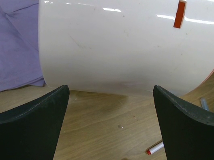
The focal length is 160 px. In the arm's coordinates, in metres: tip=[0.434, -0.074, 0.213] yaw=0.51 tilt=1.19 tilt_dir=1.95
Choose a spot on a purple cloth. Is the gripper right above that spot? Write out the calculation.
Purple cloth: at (11, 43)
Going straight down, the gripper lands at: (86, 104)
Gap right in the picture ≈ -0.143 m
Gap up in the picture ≈ 0.102 m
Picture right, in the arm's axes = (cos(yaw), sin(yaw)) = (cos(0.51), sin(0.51)) = (0.873, 0.488)
Picture up, in the arm's axes = (-sin(yaw), cos(yaw)) = (-0.488, 0.873)
Move = gap right * picture right + gap up * picture up = -0.143 * (0.873, 0.488) + 0.102 * (-0.488, 0.873) = (-0.175, 0.019) m
Target = tip + move = (0.434, -0.074) + (-0.175, 0.019) = (0.259, -0.055) m
Length of the move = sqrt((-0.175)^2 + 0.019^2) = 0.176 m
Lined up (within 0.02 m)? 0.176 >= 0.02, so no
